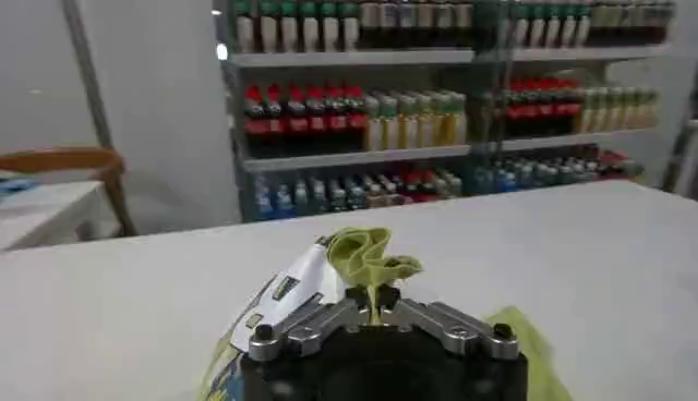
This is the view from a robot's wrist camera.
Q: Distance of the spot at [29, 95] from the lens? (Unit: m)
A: 1.6m
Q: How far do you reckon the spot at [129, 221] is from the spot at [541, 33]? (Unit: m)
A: 1.8m
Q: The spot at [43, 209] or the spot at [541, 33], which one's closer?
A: The spot at [43, 209]
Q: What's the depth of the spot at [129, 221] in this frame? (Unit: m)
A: 1.4m
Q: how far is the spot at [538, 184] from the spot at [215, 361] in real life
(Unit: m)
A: 1.7m
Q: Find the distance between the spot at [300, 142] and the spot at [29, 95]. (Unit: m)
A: 1.2m
